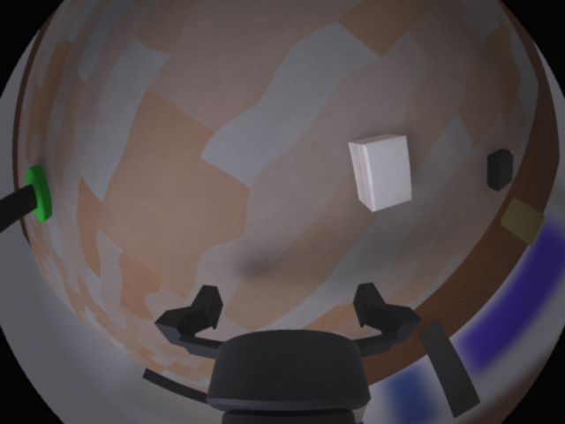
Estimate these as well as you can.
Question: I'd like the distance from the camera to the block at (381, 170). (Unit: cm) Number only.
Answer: 9.2

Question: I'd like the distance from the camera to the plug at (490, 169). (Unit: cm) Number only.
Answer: 10.5

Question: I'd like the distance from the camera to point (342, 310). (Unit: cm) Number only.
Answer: 17.4

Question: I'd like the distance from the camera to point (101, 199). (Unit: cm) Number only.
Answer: 12.4

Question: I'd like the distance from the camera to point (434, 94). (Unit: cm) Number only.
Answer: 9.1

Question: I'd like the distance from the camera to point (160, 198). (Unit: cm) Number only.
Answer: 12.5

